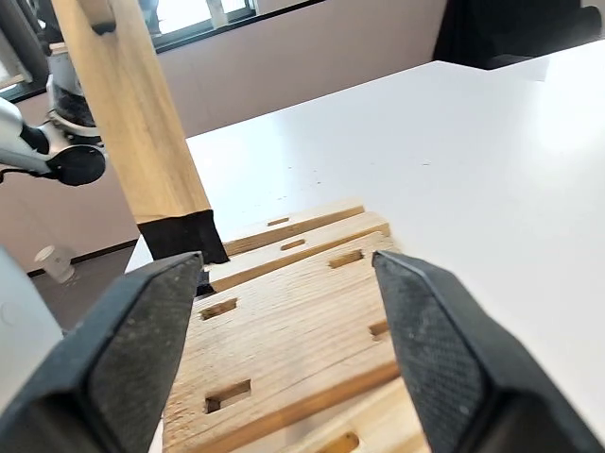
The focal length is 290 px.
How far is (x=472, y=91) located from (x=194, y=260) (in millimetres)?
695

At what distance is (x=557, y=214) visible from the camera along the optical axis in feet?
0.93

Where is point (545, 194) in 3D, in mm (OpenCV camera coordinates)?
(266, -52, 308)

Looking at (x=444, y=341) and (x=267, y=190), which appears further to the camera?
(x=267, y=190)

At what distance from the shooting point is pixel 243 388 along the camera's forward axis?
0.677 ft

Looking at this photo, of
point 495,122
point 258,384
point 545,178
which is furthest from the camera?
point 495,122

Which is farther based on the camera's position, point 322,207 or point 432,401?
point 322,207

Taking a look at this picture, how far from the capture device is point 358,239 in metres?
0.30

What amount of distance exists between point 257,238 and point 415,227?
18.6cm

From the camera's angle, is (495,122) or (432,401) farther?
(495,122)

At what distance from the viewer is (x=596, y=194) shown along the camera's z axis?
0.947 ft

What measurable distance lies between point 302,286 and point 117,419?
0.705 feet

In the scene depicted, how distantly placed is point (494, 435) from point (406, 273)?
0.04 metres

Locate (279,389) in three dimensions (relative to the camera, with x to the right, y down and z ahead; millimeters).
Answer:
(-13, 101, 198)

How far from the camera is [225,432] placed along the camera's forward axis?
0.18 meters

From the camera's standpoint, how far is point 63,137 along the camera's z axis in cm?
33.5

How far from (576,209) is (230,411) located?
0.36m

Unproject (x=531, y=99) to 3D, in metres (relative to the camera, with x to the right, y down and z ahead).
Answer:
(0.399, -0.246, 0.488)

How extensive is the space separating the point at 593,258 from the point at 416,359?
27.1cm

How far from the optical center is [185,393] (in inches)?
8.19

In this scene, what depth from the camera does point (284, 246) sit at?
331 mm

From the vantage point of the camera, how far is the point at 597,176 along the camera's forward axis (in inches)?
12.12

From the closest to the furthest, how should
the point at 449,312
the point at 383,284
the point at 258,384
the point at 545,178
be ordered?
1. the point at 449,312
2. the point at 383,284
3. the point at 258,384
4. the point at 545,178
